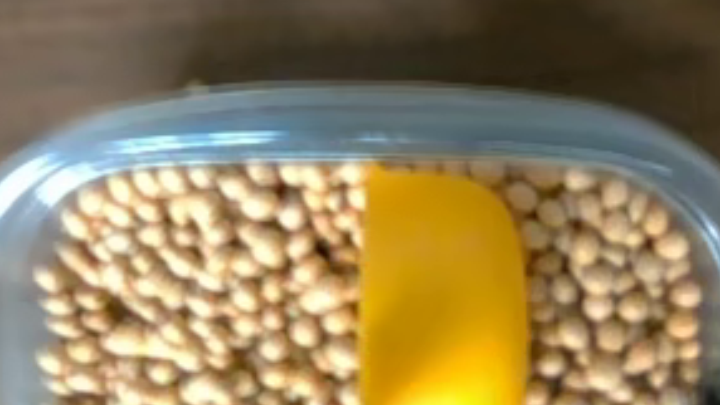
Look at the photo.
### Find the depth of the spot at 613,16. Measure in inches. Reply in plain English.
8.0in, roughly.

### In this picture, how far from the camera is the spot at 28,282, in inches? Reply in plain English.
The camera is 6.7in from the spot at 28,282.

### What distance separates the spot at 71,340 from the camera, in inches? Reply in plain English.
It's about 7.0in away.

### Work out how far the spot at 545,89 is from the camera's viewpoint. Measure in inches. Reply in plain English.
The camera is 8.2in from the spot at 545,89.

